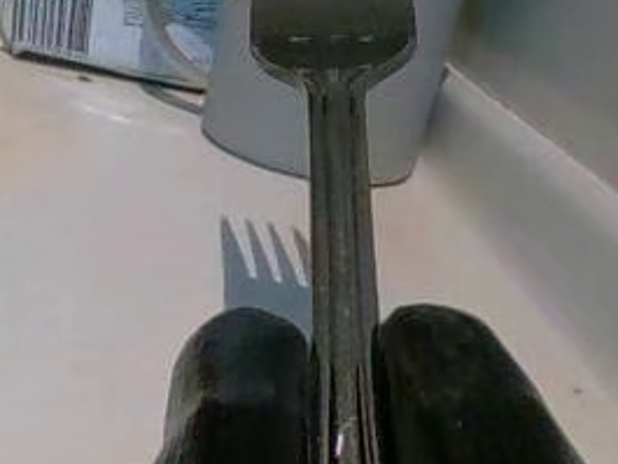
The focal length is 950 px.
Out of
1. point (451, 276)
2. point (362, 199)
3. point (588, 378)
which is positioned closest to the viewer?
point (362, 199)

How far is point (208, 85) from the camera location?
0.334 metres

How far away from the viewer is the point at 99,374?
0.167m

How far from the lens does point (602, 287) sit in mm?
219

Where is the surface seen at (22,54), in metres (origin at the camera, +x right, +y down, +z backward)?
(-0.112, -0.069, -0.372)

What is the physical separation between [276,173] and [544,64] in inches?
3.47

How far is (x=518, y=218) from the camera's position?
0.267 meters

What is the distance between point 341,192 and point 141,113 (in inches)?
8.96

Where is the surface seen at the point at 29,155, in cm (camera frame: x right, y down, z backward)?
(-7.9, -2.1, -26.6)

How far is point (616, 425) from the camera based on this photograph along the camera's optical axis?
188 mm

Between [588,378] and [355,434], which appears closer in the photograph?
[355,434]

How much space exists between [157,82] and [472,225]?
0.154 m

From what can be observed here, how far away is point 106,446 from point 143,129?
18.5cm

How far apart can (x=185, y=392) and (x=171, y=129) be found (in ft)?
0.811

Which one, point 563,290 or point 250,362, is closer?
point 250,362

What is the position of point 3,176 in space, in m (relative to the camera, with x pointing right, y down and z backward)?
(-0.080, -0.014, -0.247)

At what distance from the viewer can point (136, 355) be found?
177mm

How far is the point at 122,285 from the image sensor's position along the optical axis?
203 mm

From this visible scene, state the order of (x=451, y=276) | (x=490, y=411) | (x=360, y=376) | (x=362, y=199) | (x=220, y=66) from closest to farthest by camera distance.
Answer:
(x=490, y=411), (x=360, y=376), (x=362, y=199), (x=451, y=276), (x=220, y=66)

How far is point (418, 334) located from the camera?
0.294 ft

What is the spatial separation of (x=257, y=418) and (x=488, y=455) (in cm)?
1.8

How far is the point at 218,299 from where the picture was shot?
0.208 metres
